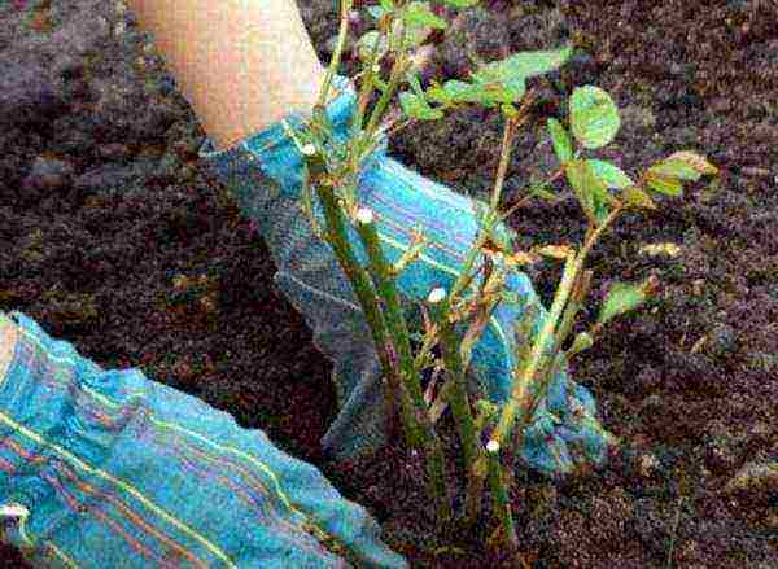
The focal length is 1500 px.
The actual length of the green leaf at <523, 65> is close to 39 mm.
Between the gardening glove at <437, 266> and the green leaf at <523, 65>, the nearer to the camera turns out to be the green leaf.
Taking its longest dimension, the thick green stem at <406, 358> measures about 130 mm.
